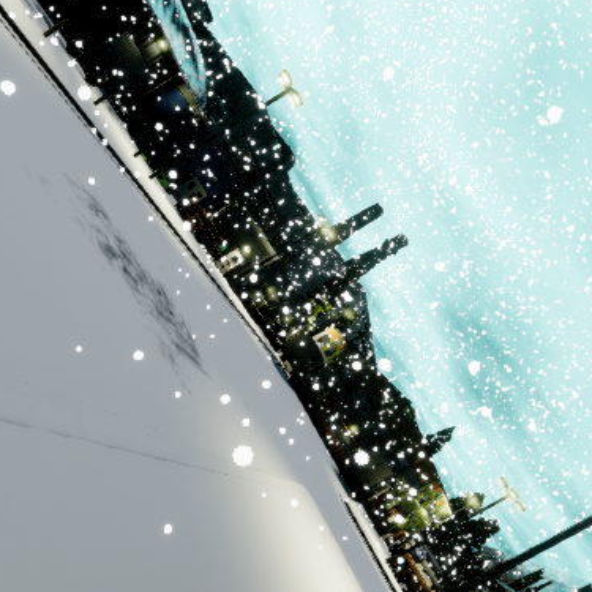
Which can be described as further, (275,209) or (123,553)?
(275,209)

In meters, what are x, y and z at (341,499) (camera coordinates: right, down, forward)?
(2.84, 13.40, 32.97)

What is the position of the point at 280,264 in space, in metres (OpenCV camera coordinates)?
(-1.66, -2.74, 45.49)

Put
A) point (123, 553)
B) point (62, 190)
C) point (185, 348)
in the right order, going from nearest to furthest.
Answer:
point (123, 553), point (62, 190), point (185, 348)

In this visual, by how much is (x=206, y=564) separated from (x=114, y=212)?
1167 cm

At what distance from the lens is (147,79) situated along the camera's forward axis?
4220cm

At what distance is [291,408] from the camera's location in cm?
3672

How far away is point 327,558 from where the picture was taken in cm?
1482

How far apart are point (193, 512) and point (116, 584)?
107 inches

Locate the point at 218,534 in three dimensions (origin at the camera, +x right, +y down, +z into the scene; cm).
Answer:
(-118, 358, 731)

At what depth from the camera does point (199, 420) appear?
11.0 m

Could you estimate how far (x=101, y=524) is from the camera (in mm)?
4490

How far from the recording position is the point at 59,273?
7.88 meters

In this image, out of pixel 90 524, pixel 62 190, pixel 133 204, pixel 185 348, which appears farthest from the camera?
pixel 133 204

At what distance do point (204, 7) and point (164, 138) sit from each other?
11.6 metres

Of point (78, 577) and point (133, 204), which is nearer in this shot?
point (78, 577)

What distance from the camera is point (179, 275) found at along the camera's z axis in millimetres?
20748

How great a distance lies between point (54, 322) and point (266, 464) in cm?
1031

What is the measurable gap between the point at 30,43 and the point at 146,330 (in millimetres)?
12047

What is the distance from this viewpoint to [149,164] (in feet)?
116

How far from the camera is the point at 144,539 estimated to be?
16.8ft

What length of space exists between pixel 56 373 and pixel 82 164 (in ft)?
34.9

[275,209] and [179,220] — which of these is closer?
[179,220]
